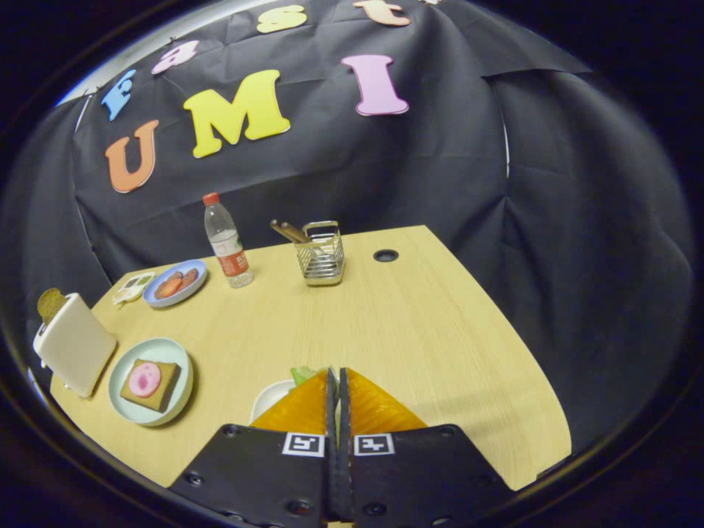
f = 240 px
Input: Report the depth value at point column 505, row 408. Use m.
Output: Maybe 0.167 m.
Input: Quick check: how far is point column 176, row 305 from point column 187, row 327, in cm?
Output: Close to 11.8 cm.
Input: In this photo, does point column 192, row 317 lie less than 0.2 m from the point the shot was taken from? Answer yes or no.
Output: no
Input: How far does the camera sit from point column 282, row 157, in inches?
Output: Its depth is about 26.0 in.
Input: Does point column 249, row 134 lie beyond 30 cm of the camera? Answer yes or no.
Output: yes
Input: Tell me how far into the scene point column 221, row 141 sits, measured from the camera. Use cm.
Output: It's 60.5 cm away.
